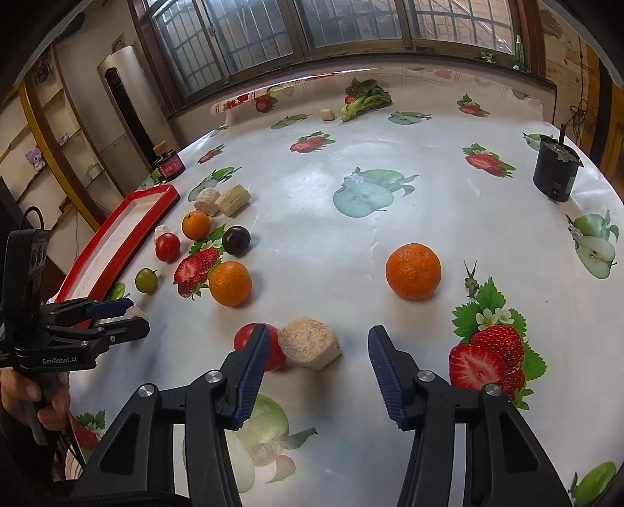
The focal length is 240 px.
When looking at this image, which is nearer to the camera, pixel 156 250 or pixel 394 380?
pixel 394 380

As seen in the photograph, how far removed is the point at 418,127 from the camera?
319 millimetres

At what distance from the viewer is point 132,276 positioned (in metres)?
0.252

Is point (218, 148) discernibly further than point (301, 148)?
Yes

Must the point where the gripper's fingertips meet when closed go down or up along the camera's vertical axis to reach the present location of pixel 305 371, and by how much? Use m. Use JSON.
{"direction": "down", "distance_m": 0.027}

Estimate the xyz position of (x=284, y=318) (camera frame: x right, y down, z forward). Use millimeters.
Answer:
(-24, 35, 165)

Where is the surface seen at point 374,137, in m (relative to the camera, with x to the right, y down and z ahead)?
(0.084, -0.197, 0.316)

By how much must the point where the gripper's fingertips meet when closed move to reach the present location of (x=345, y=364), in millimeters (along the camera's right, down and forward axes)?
(15, 21, 7)

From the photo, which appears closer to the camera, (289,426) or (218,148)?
(289,426)

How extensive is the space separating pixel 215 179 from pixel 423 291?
0.362m

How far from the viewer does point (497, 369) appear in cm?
10.6

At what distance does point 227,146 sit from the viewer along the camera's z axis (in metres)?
0.470

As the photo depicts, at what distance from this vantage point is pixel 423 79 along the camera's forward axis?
0.371 meters

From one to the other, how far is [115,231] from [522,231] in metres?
0.655

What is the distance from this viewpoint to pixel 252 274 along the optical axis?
0.653ft

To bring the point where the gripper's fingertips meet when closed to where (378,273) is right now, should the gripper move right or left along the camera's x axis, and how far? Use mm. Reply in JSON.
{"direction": "right", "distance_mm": 42}

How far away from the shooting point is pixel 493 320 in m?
0.125

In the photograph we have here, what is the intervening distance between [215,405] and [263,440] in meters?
0.078

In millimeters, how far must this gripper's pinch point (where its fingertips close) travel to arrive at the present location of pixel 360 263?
72

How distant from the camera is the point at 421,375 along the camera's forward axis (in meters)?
0.075

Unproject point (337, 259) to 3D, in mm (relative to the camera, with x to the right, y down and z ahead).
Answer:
(15, -8, 188)

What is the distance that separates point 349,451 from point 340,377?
4.6 centimetres

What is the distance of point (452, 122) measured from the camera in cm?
32.2

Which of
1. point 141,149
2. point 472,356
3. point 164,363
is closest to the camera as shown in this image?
point 472,356

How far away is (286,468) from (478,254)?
7.84 inches

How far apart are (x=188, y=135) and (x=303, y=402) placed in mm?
2335

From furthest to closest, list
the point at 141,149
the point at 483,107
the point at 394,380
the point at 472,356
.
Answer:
the point at 141,149
the point at 483,107
the point at 472,356
the point at 394,380
